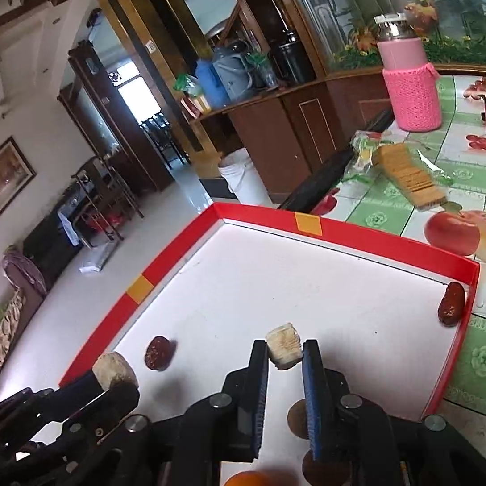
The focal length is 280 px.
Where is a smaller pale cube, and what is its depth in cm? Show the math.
Position in the image: (284, 352)
Edges: (275, 328), (294, 365)
Apparent size = sqrt((294 - 275)^2 + (365 - 328)^2) = 42 px
Physical size ≈ 1.8 cm
Depth = focal length * physical size / apparent size = 280 * 1.8 / 42 = 12.0 cm
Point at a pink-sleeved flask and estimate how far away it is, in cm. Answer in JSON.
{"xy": [411, 89], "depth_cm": 27.5}
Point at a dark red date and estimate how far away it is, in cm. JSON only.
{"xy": [159, 352], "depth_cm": 18.9}
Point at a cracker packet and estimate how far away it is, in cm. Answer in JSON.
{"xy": [409, 176], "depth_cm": 24.1}
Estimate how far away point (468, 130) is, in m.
0.290
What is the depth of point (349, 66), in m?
0.975
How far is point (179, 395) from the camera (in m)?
0.176
